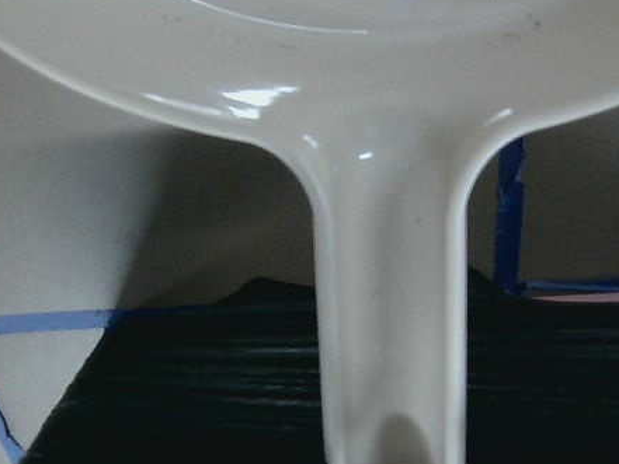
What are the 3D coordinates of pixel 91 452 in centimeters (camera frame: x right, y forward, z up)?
(-6.8, 20.6, -6.9)

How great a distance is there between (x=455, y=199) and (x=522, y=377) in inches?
4.33

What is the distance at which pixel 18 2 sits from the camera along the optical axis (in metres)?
0.133

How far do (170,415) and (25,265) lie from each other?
9.4 centimetres

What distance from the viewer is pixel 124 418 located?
217mm

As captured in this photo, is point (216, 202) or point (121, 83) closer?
point (121, 83)

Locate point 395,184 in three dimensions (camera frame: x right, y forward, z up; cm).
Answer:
(1.7, 13.0, 1.0)

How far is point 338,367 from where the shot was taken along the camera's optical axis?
5.33 inches

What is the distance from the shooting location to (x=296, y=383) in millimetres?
223

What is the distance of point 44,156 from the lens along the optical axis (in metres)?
0.238

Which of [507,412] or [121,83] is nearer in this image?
[121,83]

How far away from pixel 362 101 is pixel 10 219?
6.72 inches

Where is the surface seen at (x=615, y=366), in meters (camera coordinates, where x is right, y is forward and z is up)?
(0.103, 0.214, -0.045)

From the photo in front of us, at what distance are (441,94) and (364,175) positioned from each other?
0.029 metres

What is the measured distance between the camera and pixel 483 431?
0.655 feet

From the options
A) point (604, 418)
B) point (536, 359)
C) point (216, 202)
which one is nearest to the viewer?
point (604, 418)

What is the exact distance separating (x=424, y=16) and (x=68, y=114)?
0.130m

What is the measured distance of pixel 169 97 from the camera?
134mm

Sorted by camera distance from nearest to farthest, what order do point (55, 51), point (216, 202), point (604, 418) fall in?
1. point (55, 51)
2. point (604, 418)
3. point (216, 202)

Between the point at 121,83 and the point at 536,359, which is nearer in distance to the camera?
the point at 121,83

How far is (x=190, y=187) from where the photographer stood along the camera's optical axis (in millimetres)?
242

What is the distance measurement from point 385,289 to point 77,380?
0.503 ft

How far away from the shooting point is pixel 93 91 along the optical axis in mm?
128
